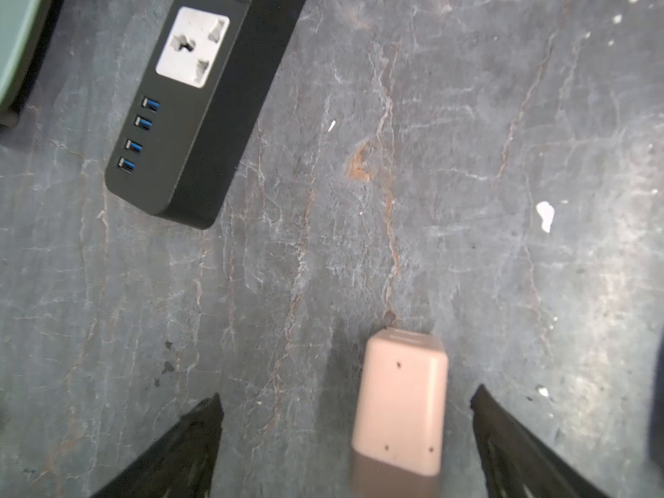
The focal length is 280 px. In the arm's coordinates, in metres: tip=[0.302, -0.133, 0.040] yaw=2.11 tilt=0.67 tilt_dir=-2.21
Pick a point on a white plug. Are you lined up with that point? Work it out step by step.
White plug: pixel (199, 28)
Going straight down, the gripper lands at: (367, 381)
Error right in the image ~ -0.072 m
Error up in the image ~ 0.157 m
Image right, in the arm's axes = (cos(yaw), sin(yaw)) = (cos(2.11), sin(2.11)) = (-0.513, 0.858)
Image up, in the arm's axes = (-sin(yaw), cos(yaw)) = (-0.858, -0.513)
Move = error right * image right + error up * image up = -0.072 * (-0.513, 0.858) + 0.157 * (-0.858, -0.513) = (-0.098, -0.142) m
Target = tip + move = (0.302, -0.133) + (-0.098, -0.142) = (0.204, -0.275) m
Distance to move = sqrt((-0.098)**2 + (-0.142)**2) = 0.173 m
Lined up (within 0.02 m)? 0.173 >= 0.02, so no
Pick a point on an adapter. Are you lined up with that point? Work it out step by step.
Adapter: pixel (219, 50)
Going straight down, the gripper lands at: (367, 381)
Error right in the image ~ -0.060 m
Error up in the image ~ 0.143 m
Image right, in the arm's axes = (cos(yaw), sin(yaw)) = (cos(2.11), sin(2.11)) = (-0.513, 0.858)
Image up, in the arm's axes = (-sin(yaw), cos(yaw)) = (-0.858, -0.513)
Move = error right * image right + error up * image up = -0.060 * (-0.513, 0.858) + 0.143 * (-0.858, -0.513) = (-0.092, -0.125) m
Target = tip + move = (0.302, -0.133) + (-0.092, -0.125) = (0.210, -0.258) m
Distance to move = sqrt((-0.092)**2 + (-0.125)**2) = 0.155 m
Lined up (within 0.02 m)? 0.155 >= 0.02, so no
